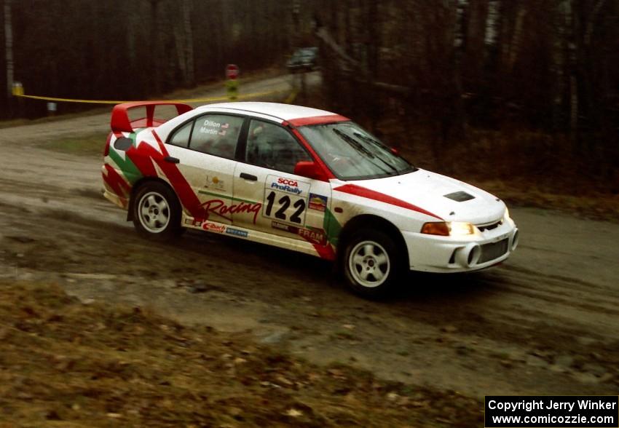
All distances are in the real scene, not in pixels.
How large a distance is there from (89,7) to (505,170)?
143 feet

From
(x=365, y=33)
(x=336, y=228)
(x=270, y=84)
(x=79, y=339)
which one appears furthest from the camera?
(x=270, y=84)

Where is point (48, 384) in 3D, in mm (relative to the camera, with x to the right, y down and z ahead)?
(-1611, 1054, 4609)

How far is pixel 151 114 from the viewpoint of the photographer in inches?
381

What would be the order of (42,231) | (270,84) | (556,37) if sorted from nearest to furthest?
(42,231), (556,37), (270,84)

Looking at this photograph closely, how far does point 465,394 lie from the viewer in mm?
5438

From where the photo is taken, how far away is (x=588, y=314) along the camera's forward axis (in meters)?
7.09

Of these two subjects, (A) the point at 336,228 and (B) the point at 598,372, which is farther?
(A) the point at 336,228

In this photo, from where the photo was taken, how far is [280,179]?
25.9 feet

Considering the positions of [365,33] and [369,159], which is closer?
[369,159]

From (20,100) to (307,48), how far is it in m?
26.4

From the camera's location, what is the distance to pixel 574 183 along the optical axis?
532 inches

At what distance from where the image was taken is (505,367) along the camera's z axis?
5918 millimetres

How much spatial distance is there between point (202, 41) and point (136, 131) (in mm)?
46595

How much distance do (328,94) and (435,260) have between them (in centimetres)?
1080

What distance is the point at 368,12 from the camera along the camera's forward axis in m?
16.3

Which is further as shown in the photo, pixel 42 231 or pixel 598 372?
pixel 42 231

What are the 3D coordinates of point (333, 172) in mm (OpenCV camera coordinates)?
(252, -433, 7723)

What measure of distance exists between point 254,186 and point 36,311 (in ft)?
9.00

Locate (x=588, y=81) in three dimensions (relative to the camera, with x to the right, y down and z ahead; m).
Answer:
(5.10, -2.43, 13.68)

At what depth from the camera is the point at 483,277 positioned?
827 centimetres

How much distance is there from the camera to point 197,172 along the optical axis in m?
8.52

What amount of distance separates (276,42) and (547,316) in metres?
46.0
